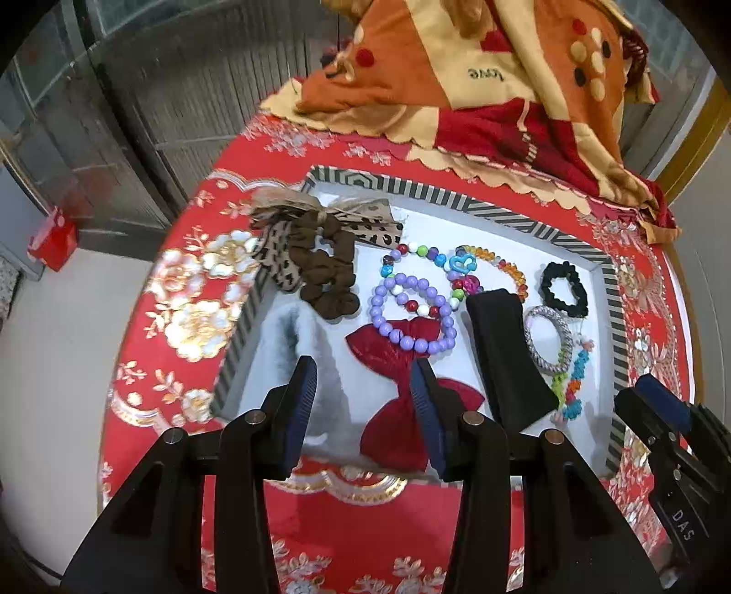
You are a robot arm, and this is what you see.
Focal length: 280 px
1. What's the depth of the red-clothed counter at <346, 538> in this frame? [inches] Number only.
5.8
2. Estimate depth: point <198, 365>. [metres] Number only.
0.198
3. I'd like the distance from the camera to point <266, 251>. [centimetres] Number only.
19.3
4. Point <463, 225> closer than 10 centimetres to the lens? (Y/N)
N
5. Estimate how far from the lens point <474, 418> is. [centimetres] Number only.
7.7
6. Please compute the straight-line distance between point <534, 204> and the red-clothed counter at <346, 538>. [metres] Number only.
0.389
